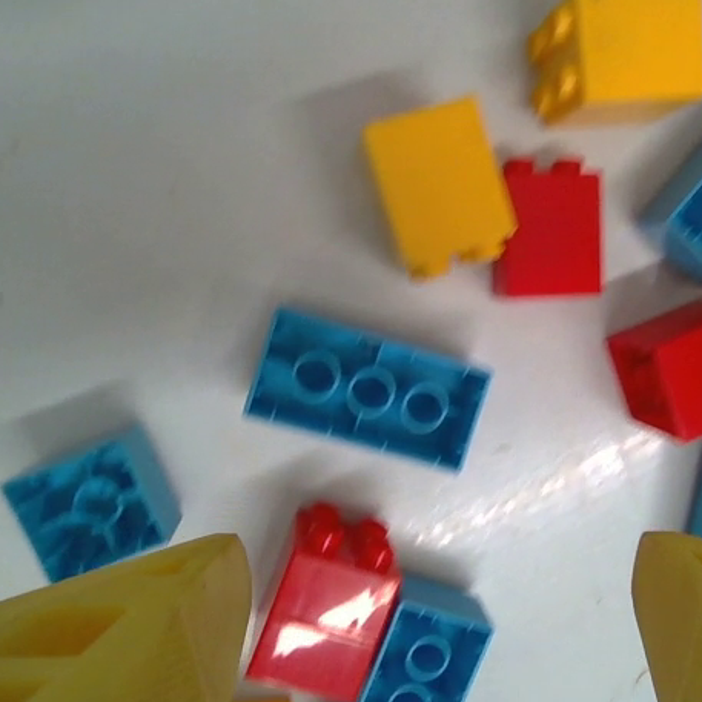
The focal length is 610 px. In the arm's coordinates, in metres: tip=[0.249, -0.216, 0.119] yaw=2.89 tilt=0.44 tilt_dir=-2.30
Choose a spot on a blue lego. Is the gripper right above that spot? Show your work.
Blue lego: pixel (100, 503)
Going straight down, the gripper lands at: (381, 449)
Gap right in the picture ≈ -0.077 m
Gap up in the picture ≈ -0.011 m
Picture right, in the arm's axes = (cos(yaw), sin(yaw)) = (cos(2.89), sin(2.89)) = (-0.969, 0.249)
Picture up, in the arm's axes = (-sin(yaw), cos(yaw)) = (-0.249, -0.969)
Move = gap right × picture right + gap up × picture up = -0.077 × (-0.969, 0.249) + (-0.011) × (-0.249, -0.969) = (0.077, -0.009) m
New position = tip + move = (0.249, -0.216) + (0.077, -0.009) = (0.326, -0.225) m
Distance to move = √(0.077² + (-0.009)²) = 0.078 m
Lined up (within 0.02 m)? 0.078 ≥ 0.02, so no
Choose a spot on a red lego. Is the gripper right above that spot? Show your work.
Red lego: pixel (332, 605)
Going straight down, the gripper lands at: (381, 449)
Gap right in the picture ≈ -0.015 m
Gap up in the picture ≈ -0.041 m
Picture right, in the arm's axes = (cos(yaw), sin(yaw)) = (cos(2.89), sin(2.89)) = (-0.969, 0.249)
Picture up, in the arm's axes = (-sin(yaw), cos(yaw)) = (-0.249, -0.969)
Move = gap right × picture right + gap up × picture up = -0.015 × (-0.969, 0.249) + (-0.041) × (-0.249, -0.969) = (0.025, 0.036) m
New position = tip + move = (0.249, -0.216) + (0.025, 0.036) = (0.274, -0.180) m
Distance to move = √(0.025² + 0.036²) = 0.044 m
Lined up (within 0.02 m)? 0.044 ≥ 0.02, so no
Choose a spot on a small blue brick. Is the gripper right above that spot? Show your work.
Small blue brick: pixel (340, 380)
Going straight down, the gripper lands at: (381, 449)
Gap right in the picture ≈ -0.010 m
Gap up in the picture ≈ 0.019 m
Picture right, in the arm's axes = (cos(yaw), sin(yaw)) = (cos(2.89), sin(2.89)) = (-0.969, 0.249)
Picture up, in the arm's axes = (-sin(yaw), cos(yaw)) = (-0.249, -0.969)
Move = gap right × picture right + gap up × picture up = -0.010 × (-0.969, 0.249) + 0.019 × (-0.249, -0.969) = (0.005, -0.021) m
New position = tip + move = (0.249, -0.216) + (0.005, -0.021) = (0.254, -0.237) m
Distance to move = √(0.005² + (-0.021)²) = 0.022 m
Lined up (within 0.02 m)? 0.022 ≥ 0.02, so no
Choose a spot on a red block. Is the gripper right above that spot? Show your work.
Red block: pixel (698, 367)
Going straight down, the gripper lands at: (381, 449)
Gap right in the picture ≈ 0.093 m
Gap up in the picture ≈ 0.020 m
Picture right, in the arm's axes = (cos(yaw), sin(yaw)) = (cos(2.89), sin(2.89)) = (-0.969, 0.249)
Picture up, in the arm's axes = (-sin(yaw), cos(yaw)) = (-0.249, -0.969)
Move = gap right × picture right + gap up × picture up = 0.093 × (-0.969, 0.249) + 0.020 × (-0.249, -0.969) = (-0.095, 0.004) m
New position = tip + move = (0.249, -0.216) + (-0.095, 0.004) = (0.154, -0.212) m
Distance to move = √((-0.095)² + 0.004²) = 0.095 m
Lined up (within 0.02 m)? 0.095 ≥ 0.02, so no
